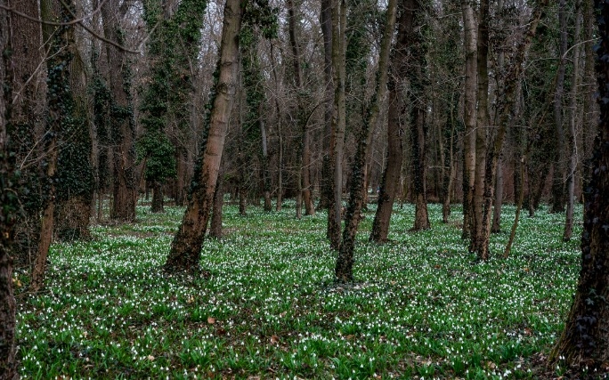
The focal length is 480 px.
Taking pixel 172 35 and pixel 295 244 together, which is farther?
pixel 172 35

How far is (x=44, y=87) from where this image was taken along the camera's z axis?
42.6 ft

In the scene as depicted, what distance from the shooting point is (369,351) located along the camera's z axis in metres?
6.17

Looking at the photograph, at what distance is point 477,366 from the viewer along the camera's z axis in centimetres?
575

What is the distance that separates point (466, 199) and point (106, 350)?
14.9m

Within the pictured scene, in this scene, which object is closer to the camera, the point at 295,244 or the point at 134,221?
the point at 295,244

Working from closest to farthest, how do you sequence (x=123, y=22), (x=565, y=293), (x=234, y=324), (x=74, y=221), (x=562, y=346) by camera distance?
(x=562, y=346), (x=234, y=324), (x=565, y=293), (x=74, y=221), (x=123, y=22)

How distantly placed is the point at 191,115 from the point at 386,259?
69.2 ft

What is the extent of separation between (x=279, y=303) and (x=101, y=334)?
3.03 meters

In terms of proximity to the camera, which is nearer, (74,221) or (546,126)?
(74,221)

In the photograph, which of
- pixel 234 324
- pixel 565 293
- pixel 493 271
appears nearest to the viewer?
pixel 234 324

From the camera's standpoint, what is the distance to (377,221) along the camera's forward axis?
1762 cm

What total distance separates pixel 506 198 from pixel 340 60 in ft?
138

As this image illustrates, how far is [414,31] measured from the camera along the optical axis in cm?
1761

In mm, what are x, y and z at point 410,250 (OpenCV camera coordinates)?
(3407, 1955, 15430)

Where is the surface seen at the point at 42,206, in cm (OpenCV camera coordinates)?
(-499, 32, 909)

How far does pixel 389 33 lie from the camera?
10.2 metres

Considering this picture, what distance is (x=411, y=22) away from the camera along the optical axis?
18.0 metres

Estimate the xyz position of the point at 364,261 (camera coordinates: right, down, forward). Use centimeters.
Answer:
(167, 198, 1328)

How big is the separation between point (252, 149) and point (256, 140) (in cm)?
88

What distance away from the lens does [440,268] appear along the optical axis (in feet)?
41.2

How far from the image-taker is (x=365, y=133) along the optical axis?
9961 millimetres

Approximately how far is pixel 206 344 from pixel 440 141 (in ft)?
113
